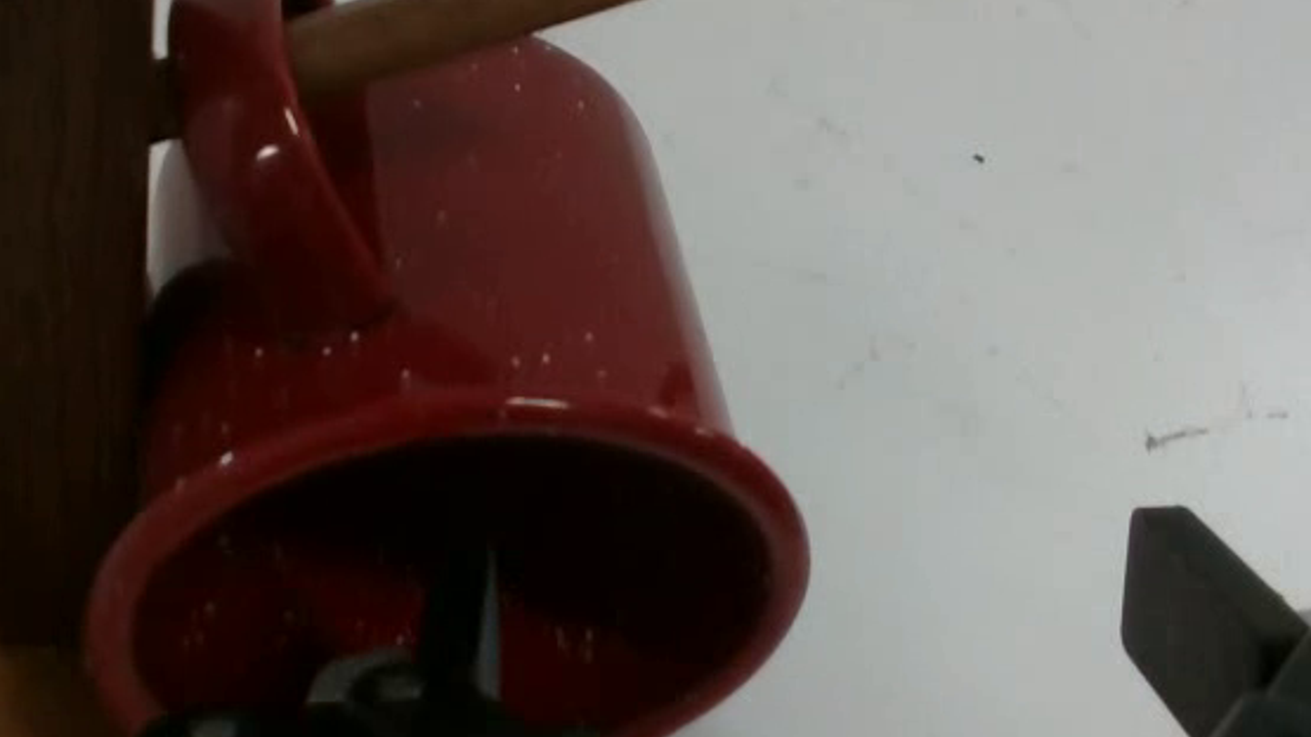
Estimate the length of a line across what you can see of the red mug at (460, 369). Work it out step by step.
True size ≈ 7.7 cm
Endpoints: (149, 326), (720, 405)
Apparent size = √((720 − 149)² + (405 − 326)²) = 576 px
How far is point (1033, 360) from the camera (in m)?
0.376
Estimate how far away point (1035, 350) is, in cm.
37.9
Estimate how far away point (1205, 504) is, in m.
0.363
